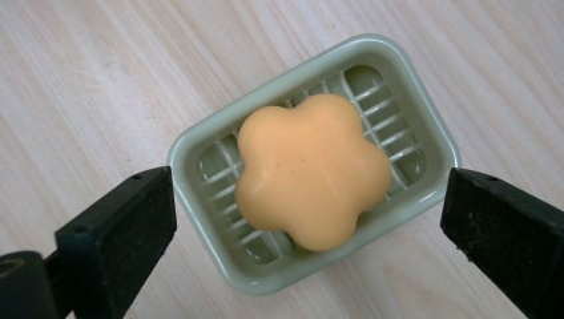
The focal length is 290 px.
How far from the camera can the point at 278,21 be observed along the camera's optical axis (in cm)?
16.1

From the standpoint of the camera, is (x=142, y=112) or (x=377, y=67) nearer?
(x=377, y=67)

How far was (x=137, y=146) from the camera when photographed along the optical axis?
0.536ft

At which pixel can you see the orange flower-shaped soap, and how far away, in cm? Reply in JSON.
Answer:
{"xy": [313, 172], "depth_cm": 11.1}

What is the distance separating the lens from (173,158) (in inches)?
5.16

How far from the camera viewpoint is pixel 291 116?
0.382ft

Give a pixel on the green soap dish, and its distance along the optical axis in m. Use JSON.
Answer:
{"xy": [201, 141], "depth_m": 0.135}

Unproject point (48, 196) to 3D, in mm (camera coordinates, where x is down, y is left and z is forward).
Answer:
(21, 134, 165)

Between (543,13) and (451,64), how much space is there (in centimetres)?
5.7

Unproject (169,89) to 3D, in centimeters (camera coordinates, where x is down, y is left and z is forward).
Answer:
(-3.9, 6.3, 16.3)

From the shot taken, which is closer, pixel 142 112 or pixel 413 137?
pixel 413 137

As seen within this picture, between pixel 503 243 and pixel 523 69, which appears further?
pixel 523 69

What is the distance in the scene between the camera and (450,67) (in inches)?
6.34

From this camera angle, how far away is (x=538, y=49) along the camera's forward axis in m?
0.16

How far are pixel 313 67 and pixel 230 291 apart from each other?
0.13m

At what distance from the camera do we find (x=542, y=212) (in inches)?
2.56

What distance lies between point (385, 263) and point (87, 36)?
213 millimetres

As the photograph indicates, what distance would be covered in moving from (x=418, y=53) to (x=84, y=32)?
189 millimetres

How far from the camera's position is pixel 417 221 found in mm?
163
